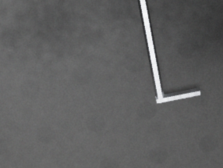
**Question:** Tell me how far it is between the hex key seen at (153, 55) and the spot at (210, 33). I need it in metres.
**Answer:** 0.026

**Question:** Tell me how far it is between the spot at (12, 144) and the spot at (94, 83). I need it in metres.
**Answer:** 0.050

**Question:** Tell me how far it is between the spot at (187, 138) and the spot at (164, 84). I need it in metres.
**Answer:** 0.030

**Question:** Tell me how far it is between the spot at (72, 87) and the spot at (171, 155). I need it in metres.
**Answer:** 0.058

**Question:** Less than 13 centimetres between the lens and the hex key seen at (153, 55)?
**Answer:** no

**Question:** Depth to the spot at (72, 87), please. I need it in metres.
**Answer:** 0.216

